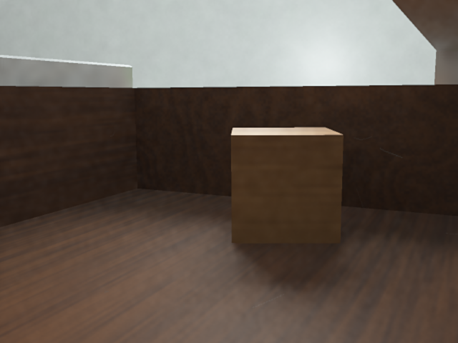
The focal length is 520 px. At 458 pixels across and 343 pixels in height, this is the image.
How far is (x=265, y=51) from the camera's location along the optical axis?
2.640 m

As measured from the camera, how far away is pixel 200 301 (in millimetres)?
131

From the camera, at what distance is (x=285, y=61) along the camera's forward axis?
2628mm

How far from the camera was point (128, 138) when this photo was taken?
0.278 metres

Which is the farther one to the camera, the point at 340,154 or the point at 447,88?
the point at 447,88

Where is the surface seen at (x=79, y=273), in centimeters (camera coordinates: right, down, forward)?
(-4.4, 3.0, 15.2)

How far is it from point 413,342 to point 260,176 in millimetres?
82

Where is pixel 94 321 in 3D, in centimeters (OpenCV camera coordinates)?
(-3.1, 3.4, 11.9)

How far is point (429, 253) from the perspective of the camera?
0.169 metres

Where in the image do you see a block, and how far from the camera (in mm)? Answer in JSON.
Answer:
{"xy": [286, 185], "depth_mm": 178}

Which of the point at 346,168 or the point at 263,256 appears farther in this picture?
the point at 346,168

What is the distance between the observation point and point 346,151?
23.6 cm

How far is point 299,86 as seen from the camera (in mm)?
241

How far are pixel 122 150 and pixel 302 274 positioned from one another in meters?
0.152

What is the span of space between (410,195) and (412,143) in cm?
2.3

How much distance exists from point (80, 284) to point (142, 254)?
0.030 metres

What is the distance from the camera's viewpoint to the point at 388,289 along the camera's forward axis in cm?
13.8
